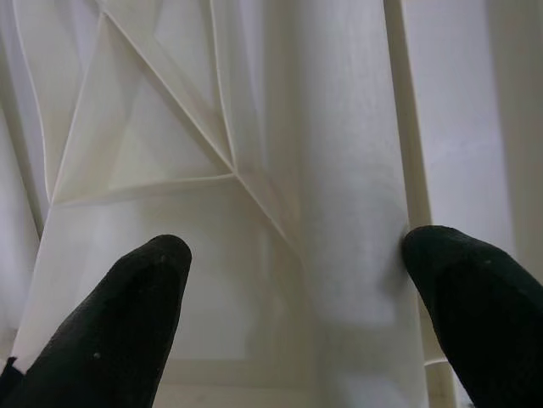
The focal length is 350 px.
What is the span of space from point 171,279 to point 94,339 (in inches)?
1.01

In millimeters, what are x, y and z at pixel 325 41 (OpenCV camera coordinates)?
(14, -47, 99)

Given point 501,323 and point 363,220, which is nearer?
point 501,323

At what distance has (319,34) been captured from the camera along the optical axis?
0.328ft

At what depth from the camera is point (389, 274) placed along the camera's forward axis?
93 millimetres

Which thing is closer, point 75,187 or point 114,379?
point 114,379

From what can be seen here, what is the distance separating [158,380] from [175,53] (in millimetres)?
143

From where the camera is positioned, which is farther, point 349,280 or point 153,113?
point 153,113

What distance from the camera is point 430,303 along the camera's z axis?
81mm

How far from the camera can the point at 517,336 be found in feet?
0.20

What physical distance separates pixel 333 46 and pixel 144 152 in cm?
11.4

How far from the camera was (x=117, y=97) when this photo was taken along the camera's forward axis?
0.17m

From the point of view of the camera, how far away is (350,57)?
0.10 metres

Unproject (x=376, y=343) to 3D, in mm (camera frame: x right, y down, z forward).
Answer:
(26, 36, 91)

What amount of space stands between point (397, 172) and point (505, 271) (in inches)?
1.57

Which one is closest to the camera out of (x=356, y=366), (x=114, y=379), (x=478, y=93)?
(x=114, y=379)

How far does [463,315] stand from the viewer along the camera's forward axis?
0.235 ft

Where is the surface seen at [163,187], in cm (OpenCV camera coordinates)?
(-5.6, -0.9, 17.2)

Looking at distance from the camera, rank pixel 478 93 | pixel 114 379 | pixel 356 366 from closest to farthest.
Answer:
pixel 114 379 < pixel 356 366 < pixel 478 93

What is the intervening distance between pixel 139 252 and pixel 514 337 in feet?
0.26

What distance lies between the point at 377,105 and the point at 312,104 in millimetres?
18

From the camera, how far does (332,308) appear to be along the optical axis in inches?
3.75

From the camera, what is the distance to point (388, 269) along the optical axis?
0.09 m
